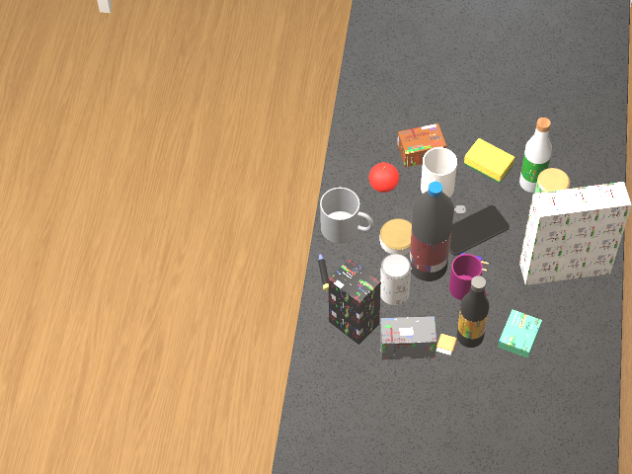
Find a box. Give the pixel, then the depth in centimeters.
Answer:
(354, 301), 290.0 centimeters

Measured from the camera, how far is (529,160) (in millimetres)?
3159

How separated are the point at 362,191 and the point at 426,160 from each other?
0.559ft

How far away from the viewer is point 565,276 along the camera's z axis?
310.5 cm

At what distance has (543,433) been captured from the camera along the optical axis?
9.569ft

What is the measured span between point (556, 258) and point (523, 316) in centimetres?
14.7

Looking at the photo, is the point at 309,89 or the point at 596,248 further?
the point at 309,89

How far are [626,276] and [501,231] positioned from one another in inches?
31.20

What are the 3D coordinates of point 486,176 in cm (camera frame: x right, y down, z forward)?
(40.6, -14.5, 327.9)

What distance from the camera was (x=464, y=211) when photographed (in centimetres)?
322.2

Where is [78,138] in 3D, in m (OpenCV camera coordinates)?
(-0.761, -0.315, 4.408)

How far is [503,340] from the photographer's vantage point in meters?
3.01

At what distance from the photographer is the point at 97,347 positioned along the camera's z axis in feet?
13.11

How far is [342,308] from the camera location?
2970mm

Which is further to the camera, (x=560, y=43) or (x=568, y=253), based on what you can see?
(x=560, y=43)

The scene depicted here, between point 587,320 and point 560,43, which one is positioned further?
point 560,43

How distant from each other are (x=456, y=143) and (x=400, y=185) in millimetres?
185

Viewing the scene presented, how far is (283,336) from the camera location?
4.00m
